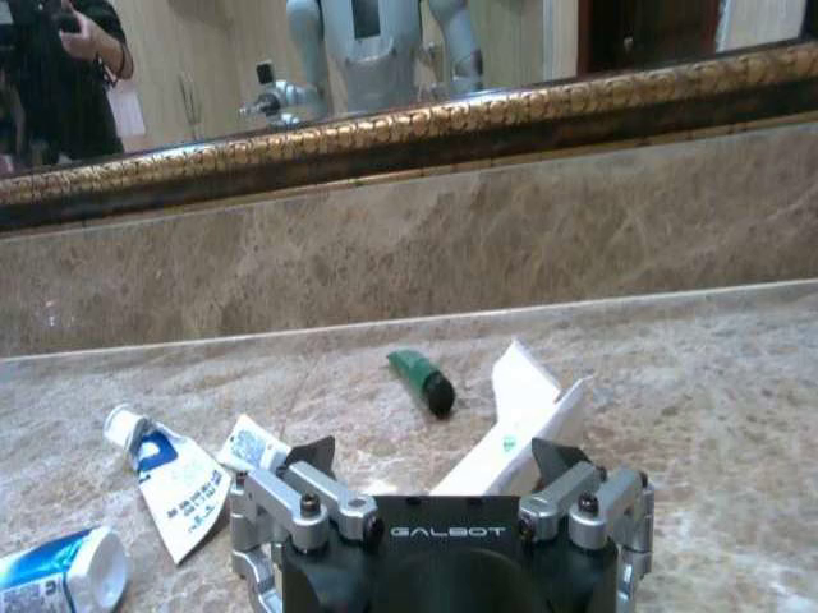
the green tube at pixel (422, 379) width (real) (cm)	2.9
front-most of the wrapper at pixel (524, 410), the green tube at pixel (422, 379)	wrapper
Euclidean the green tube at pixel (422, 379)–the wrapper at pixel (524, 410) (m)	0.092
